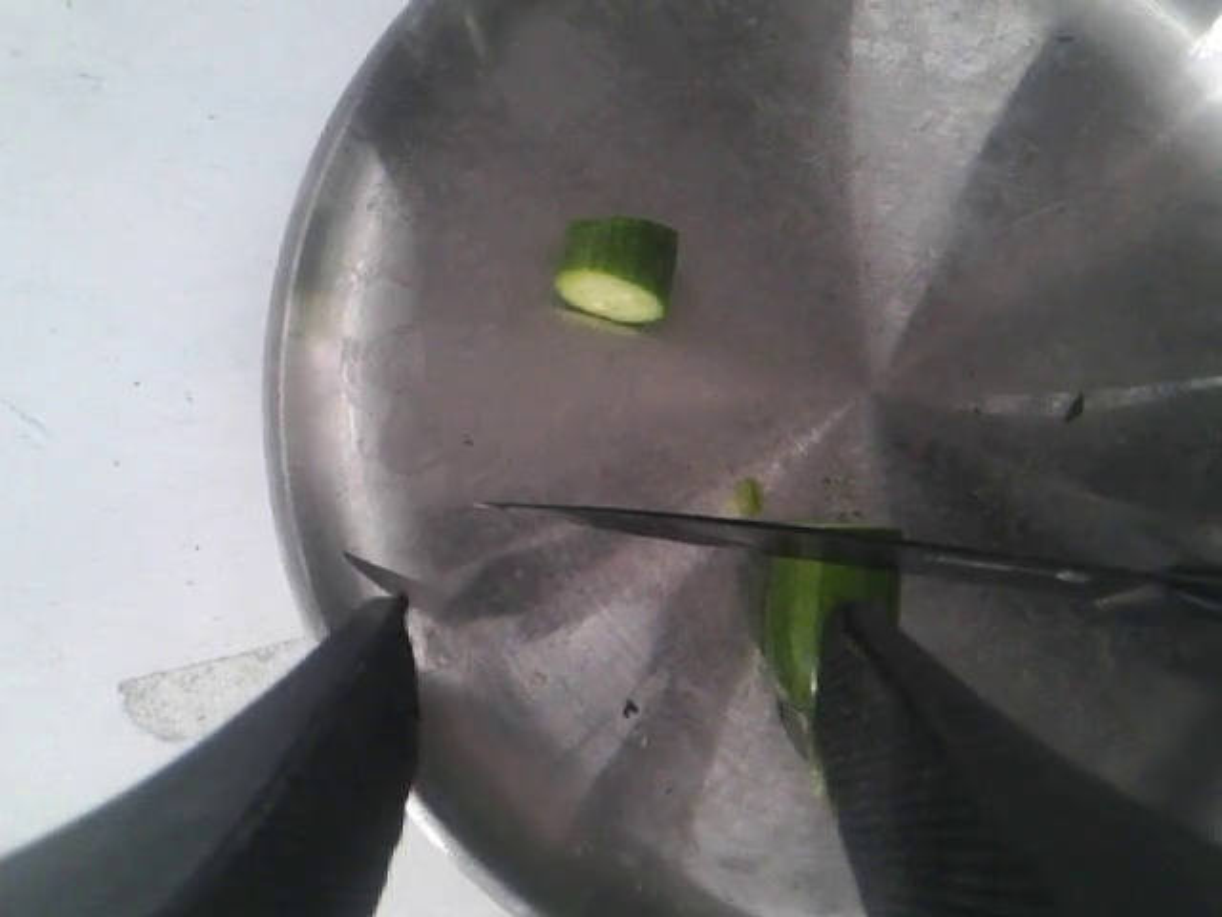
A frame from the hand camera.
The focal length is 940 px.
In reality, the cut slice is two centimetres wide.
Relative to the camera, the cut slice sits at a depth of seventeen centimetres.
